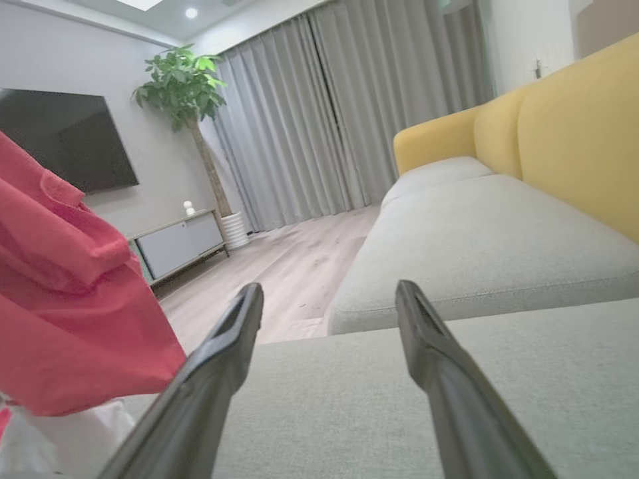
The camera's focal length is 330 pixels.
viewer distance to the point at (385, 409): 27 centimetres
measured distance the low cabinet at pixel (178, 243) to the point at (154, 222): 47 centimetres
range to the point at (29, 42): 229 centimetres
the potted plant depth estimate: 310 centimetres
